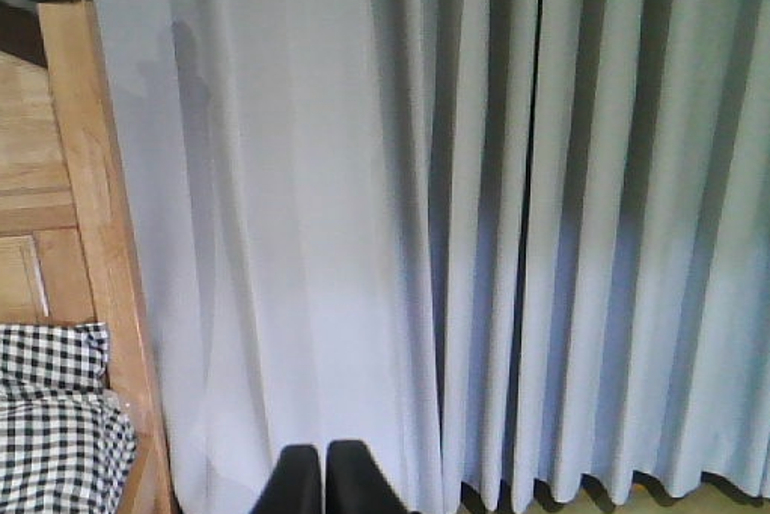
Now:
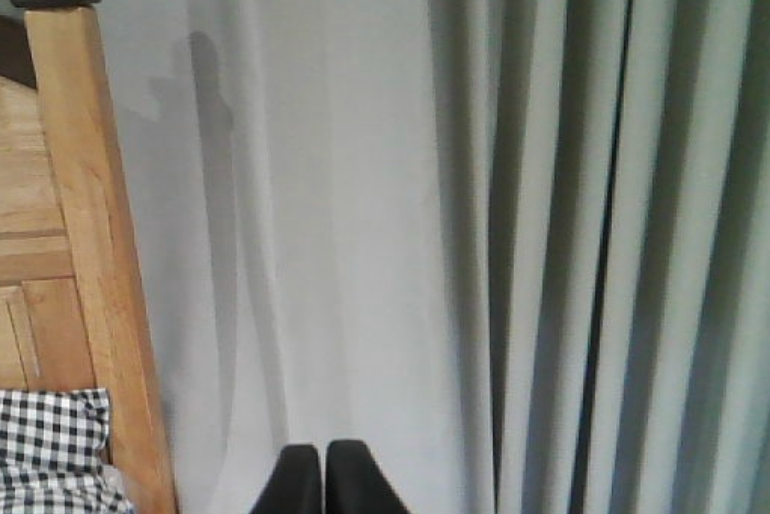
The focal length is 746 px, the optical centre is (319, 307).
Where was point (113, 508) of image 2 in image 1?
[113, 419]
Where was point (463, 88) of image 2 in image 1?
[404, 70]
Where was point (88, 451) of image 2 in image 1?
[90, 374]
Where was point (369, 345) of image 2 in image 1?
[328, 289]
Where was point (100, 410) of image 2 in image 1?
[100, 341]
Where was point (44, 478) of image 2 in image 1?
[55, 394]
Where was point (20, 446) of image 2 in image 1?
[33, 369]
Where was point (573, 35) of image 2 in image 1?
[496, 25]
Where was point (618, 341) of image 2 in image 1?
[540, 287]
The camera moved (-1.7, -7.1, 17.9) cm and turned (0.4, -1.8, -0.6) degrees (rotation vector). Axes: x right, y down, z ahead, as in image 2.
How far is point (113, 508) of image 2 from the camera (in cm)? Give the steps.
Match in image 1: (113, 419)
Lens distortion: small
Corrected for the turn = (113, 419) rotated by (-0.4, 1.8, 0.6) degrees = (137, 421)
Shift in y = 421 - 508 = -87 px
Pixels from centre = 421 - 307 = 114 px
Depth = (focal length * move down - pixels from centre * move ahead) / shift = (746 * (-7.1) - 114 * 17.9) / (-87) = (-5296.6 - 2040.6) / (-87) = -7337.2 / (-87) = 84.3 cm
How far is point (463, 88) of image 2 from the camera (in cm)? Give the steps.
Match in image 1: (404, 70)
Lens distortion: small
Corrected for the turn = (404, 70) rotated by (-0.4, 1.8, 0.6) degrees = (430, 76)
Shift in x = 430 - 463 = -33 px
Pixels from centre = 430 - 319 = 111 px
Depth = (focal length * move right - pixels from centre * move ahead) / shift = (746 * (-1.7) - 111 * 17.9) / (-33) = (-1268.2 - 1986.9) / (-33) = -3255.1 / (-33) = 98.6 cm
